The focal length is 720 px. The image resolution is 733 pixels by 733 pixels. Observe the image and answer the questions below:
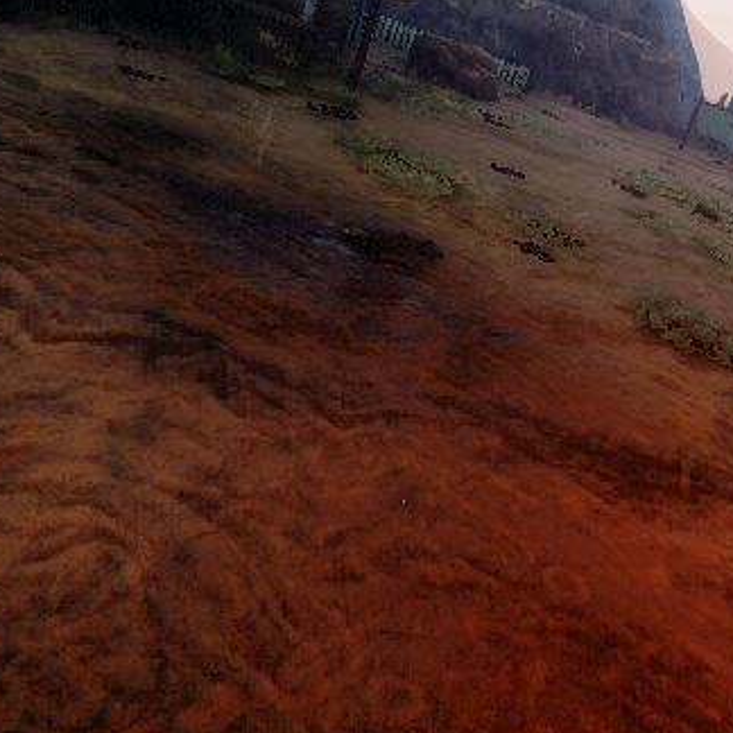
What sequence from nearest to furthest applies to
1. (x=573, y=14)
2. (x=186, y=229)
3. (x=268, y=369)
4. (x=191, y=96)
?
(x=268, y=369) < (x=186, y=229) < (x=191, y=96) < (x=573, y=14)

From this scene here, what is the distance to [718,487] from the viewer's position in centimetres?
416

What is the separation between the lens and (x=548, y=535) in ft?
10.9

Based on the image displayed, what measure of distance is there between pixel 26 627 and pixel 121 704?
368 millimetres

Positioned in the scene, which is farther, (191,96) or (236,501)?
(191,96)

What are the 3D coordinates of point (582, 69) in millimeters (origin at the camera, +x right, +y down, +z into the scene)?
(9132, -12555, 28151)

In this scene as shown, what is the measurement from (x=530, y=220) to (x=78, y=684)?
705 cm

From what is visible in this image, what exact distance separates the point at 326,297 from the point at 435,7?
88.0 feet

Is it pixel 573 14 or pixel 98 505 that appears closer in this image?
pixel 98 505

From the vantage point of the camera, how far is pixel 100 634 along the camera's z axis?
7.66ft

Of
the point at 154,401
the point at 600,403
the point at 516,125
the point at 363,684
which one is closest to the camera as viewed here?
the point at 363,684

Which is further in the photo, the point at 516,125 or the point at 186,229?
the point at 516,125

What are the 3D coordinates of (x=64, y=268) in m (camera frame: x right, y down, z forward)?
(-1.64, -0.58, 4.13)

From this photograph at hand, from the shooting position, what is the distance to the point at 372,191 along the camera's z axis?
757 cm

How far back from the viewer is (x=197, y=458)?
10.1 ft

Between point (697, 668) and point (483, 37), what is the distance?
93.8 feet

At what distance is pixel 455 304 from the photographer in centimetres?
540

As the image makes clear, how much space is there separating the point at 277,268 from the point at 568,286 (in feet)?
10.0

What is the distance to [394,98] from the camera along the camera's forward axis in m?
13.6

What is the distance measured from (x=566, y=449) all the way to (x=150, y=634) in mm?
2423

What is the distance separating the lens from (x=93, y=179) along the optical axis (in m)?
5.41

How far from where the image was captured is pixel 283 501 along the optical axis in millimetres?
3032

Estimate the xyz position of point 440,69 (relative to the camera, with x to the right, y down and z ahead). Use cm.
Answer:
(209, -840, 1916)
